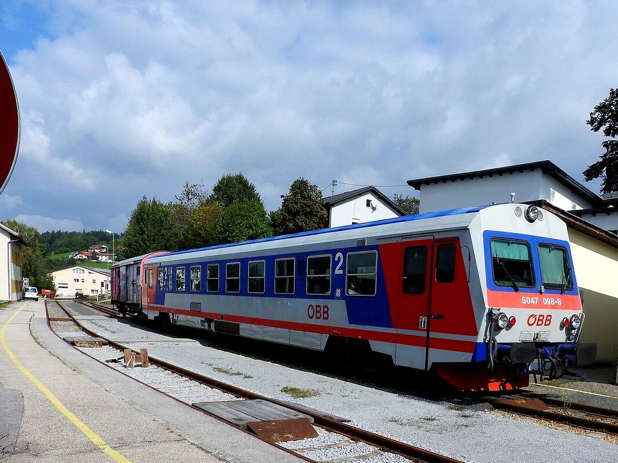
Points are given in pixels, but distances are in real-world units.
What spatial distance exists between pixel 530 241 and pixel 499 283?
3.98 feet

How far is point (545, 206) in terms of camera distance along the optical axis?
13.5 meters

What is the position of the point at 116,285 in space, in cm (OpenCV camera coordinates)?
(-1041, 293, 2961)

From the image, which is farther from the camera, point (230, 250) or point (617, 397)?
point (230, 250)

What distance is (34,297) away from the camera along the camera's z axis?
192ft

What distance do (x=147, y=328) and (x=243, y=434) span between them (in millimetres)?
17048

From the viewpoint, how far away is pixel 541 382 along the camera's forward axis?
11144 mm

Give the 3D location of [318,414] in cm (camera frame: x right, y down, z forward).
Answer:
(12, 247, 739)

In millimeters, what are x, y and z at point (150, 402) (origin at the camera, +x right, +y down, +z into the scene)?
(-2300, 2491, 7975)

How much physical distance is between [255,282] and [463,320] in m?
6.75

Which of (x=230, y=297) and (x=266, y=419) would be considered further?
(x=230, y=297)

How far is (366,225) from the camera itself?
35.3ft

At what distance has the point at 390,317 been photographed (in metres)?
9.61

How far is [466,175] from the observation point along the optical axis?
2663 centimetres

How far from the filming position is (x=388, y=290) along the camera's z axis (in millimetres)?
9721

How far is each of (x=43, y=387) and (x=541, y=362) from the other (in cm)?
792

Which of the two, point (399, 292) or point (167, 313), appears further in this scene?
point (167, 313)

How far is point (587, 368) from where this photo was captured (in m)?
14.0

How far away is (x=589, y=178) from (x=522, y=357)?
1018 inches

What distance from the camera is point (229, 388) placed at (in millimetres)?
9293

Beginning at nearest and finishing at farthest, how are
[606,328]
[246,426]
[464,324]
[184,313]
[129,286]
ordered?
1. [246,426]
2. [464,324]
3. [606,328]
4. [184,313]
5. [129,286]

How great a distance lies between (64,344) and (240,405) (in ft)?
31.1

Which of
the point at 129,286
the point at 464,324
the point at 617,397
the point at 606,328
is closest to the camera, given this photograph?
the point at 464,324
